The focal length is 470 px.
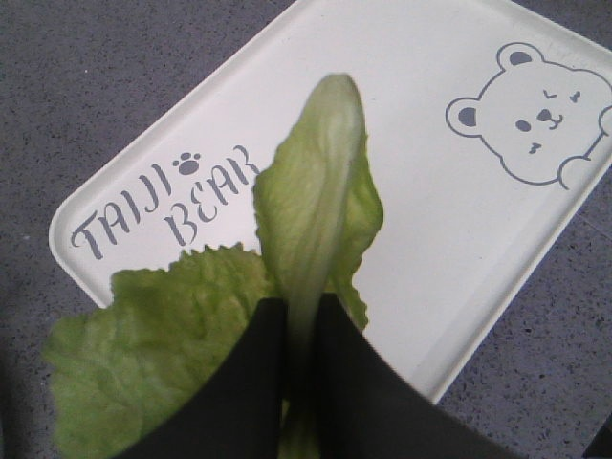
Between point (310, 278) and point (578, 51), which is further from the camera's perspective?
point (578, 51)

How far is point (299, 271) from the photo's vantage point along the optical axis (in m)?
0.11

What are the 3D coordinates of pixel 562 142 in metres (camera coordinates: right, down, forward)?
(0.190, -0.047, 0.337)

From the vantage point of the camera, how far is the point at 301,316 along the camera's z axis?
0.367 ft

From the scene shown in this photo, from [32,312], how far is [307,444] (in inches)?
10.91

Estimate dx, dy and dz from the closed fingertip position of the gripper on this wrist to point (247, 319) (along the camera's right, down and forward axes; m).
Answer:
(-0.013, 0.000, 0.007)

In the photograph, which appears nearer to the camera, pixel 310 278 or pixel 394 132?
pixel 310 278

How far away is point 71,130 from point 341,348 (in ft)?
1.17

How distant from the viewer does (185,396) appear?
0.12m

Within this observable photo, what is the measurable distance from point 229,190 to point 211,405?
0.900ft

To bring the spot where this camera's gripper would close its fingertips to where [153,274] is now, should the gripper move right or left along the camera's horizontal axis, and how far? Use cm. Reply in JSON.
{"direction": "left", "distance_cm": 3.9}

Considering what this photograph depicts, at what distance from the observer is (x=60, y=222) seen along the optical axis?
331mm

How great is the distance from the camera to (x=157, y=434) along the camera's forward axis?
0.06 meters

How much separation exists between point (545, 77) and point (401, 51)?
11.0 centimetres

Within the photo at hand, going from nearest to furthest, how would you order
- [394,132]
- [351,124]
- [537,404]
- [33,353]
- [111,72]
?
[351,124] → [537,404] → [33,353] → [394,132] → [111,72]

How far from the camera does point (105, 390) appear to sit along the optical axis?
117 millimetres

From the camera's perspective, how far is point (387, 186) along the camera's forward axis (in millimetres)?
332

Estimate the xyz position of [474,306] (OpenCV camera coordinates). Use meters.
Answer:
(0.112, 0.060, 0.294)

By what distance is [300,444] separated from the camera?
10.3cm

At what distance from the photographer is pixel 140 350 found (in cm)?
11.6

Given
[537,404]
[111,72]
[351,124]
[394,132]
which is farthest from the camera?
[111,72]

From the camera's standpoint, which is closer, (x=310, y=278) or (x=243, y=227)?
(x=310, y=278)

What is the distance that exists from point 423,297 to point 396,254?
0.105 ft

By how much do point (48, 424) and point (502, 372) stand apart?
272 millimetres

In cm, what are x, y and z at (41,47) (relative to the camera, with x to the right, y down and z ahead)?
(-22.3, -14.3, 42.1)

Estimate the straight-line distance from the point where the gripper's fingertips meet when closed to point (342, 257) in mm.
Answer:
22

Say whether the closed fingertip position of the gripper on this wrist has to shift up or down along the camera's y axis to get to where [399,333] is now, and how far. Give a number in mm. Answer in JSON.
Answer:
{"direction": "down", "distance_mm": 46}
